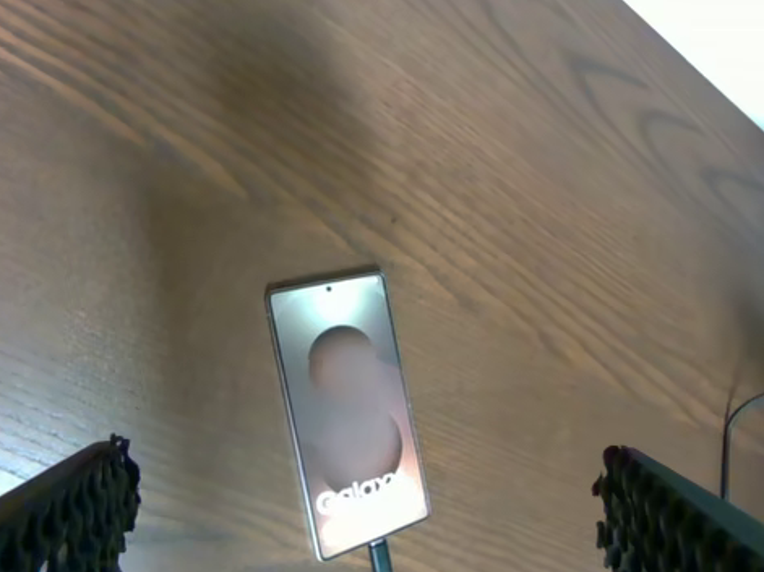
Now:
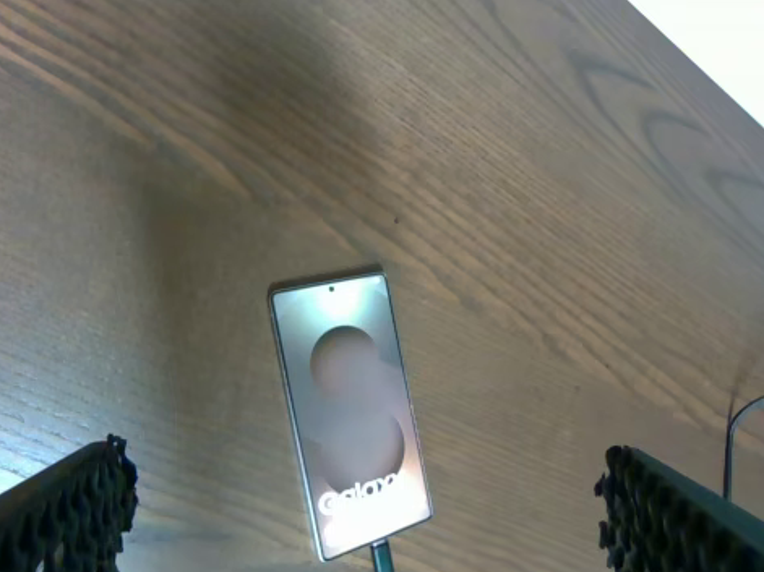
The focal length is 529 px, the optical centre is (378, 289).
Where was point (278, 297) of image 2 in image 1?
[275, 297]
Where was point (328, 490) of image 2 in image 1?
[326, 489]
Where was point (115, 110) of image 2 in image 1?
[113, 111]
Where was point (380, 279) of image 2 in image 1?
[377, 279]
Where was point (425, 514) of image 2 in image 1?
[423, 513]
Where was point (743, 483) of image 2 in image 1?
[740, 482]
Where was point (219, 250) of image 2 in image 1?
[216, 250]
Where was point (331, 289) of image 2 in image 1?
[329, 289]
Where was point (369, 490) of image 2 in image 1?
[366, 489]
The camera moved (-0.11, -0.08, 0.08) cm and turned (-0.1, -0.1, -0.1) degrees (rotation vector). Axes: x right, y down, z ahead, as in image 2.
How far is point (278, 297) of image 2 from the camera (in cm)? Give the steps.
In image 1: (275, 297)
Lens distortion: small
With the camera's turn undone = (275, 297) rotated by (0.1, 0.1, 0.1) degrees = (276, 296)
Shift in x = 276 - 278 = -2 px, too small to triangulate
Estimated depth ≈ 31.0 cm
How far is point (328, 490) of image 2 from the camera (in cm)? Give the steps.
In image 1: (326, 489)
Lens distortion: small
With the camera's turn undone = (326, 489) rotated by (0.1, 0.1, 0.1) degrees = (327, 488)
Shift in y = 488 - 490 = -2 px, too small to triangulate
Estimated depth ≈ 31.3 cm
